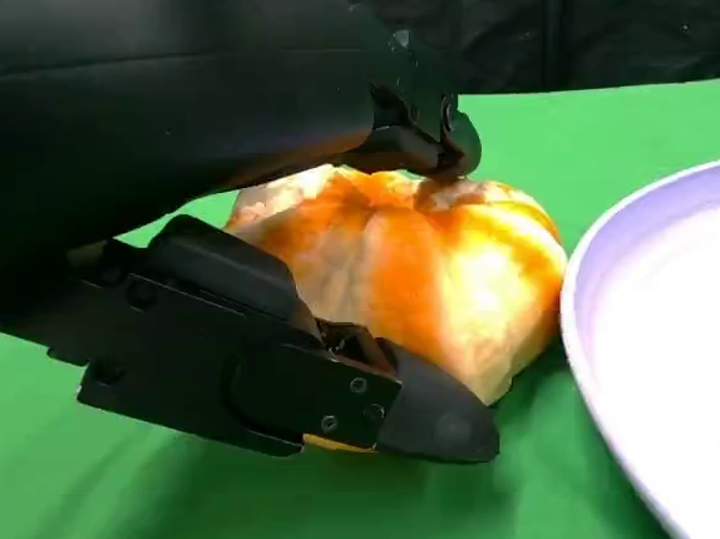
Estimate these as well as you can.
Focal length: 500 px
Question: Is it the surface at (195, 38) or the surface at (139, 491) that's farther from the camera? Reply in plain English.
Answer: the surface at (139, 491)

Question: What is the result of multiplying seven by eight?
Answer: Fifty-six

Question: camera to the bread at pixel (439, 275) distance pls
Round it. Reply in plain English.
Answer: The camera is 12 cm from the bread at pixel (439, 275).

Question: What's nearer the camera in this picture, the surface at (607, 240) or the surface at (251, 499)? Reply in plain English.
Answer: The surface at (251, 499) is in front.

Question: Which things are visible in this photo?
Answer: The photo shows a black gripper, a piece of bread, a pale lilac dish, a green surface and a dark background.

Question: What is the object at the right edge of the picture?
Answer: A pale lilac dish

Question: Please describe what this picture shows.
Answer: A black robotic gripper is positioned around a golden-brown piece of bread on a green surface, with a pale lilac dish to the right.

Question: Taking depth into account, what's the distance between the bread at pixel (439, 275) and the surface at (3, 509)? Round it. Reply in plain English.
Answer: Roughly 14 cm in a straight line.

